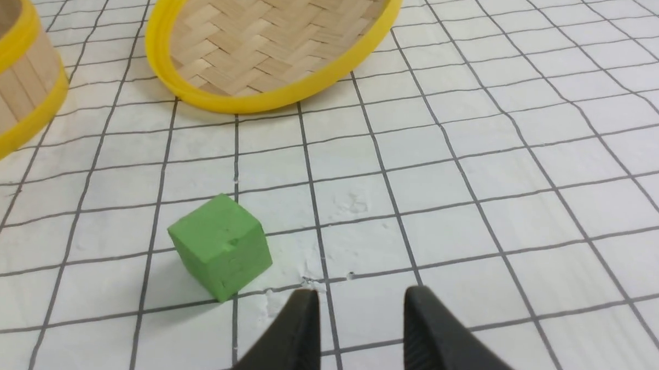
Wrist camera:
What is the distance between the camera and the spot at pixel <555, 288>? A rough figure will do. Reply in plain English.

246 millimeters.

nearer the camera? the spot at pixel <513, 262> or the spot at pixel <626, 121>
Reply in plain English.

The spot at pixel <513, 262> is nearer the lens.

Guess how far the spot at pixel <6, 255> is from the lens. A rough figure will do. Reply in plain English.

Maybe 293 millimeters.

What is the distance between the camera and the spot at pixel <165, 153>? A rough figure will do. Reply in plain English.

Around 352 millimeters.

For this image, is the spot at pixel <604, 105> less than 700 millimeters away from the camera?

yes

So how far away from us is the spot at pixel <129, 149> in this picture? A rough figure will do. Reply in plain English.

Close to 359 millimeters.

